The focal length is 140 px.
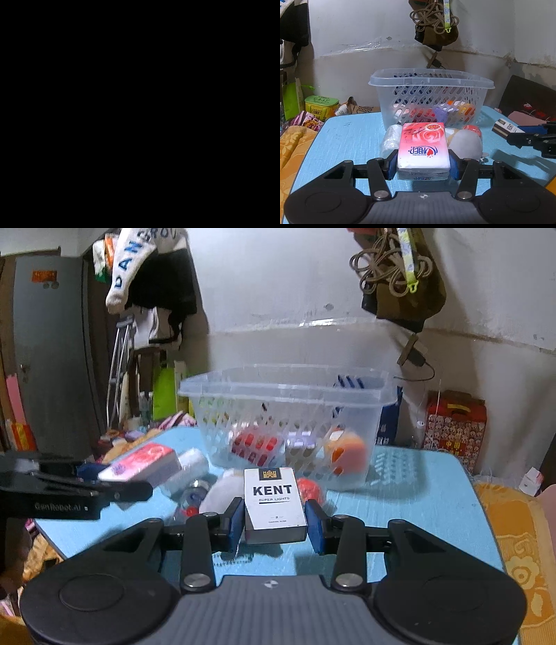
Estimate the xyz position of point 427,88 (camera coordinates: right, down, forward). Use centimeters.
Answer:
(1.8, -4.5, 26.9)

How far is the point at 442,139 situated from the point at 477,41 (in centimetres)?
118.1

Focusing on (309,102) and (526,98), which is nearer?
(309,102)

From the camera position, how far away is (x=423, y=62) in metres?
1.03

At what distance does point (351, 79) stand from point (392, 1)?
2.188 feet

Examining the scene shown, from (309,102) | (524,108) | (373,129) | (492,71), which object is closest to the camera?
(373,129)

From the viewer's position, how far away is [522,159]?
22.6 cm

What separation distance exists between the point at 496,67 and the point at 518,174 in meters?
1.35

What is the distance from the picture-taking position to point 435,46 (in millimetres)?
864

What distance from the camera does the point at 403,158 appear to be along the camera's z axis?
0.417 ft

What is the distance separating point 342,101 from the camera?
100.8 centimetres

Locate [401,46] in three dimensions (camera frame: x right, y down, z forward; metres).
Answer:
(-0.123, -0.478, 0.953)

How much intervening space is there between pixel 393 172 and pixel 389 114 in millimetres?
189

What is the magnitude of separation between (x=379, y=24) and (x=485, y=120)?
0.94 meters

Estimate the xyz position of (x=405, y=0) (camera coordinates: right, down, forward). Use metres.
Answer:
(-0.095, -0.839, 0.811)

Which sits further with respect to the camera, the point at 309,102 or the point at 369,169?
the point at 309,102

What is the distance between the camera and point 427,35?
0.76m

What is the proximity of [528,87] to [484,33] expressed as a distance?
60.8cm

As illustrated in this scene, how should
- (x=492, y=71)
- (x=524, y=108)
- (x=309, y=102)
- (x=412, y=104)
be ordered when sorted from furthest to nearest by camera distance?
(x=492, y=71) > (x=524, y=108) > (x=309, y=102) > (x=412, y=104)

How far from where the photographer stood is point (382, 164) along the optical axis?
10.3cm

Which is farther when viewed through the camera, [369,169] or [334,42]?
[334,42]

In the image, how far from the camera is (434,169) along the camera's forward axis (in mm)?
120

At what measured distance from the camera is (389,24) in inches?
34.32
